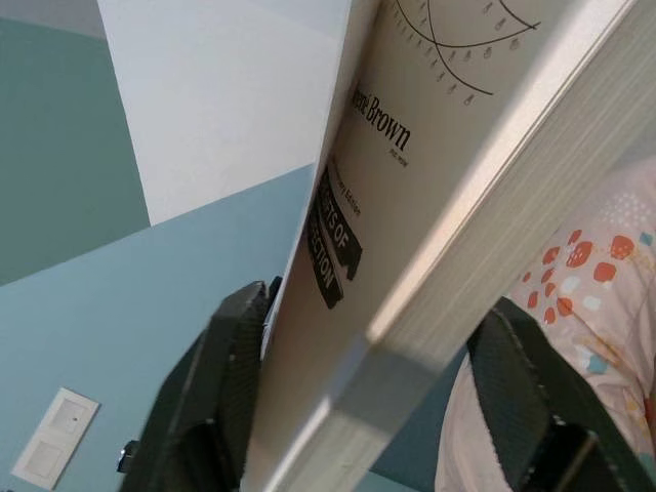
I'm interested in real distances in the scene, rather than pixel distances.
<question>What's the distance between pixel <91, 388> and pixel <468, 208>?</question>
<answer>931 mm</answer>
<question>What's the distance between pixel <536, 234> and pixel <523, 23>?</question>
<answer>38 mm</answer>
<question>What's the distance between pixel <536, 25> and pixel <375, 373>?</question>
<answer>70 mm</answer>
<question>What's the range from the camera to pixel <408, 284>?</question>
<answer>80 mm</answer>
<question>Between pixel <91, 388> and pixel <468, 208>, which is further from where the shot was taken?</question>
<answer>pixel <91, 388></answer>
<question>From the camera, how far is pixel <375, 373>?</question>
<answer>87 mm</answer>
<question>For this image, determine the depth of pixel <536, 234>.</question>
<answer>76 mm</answer>
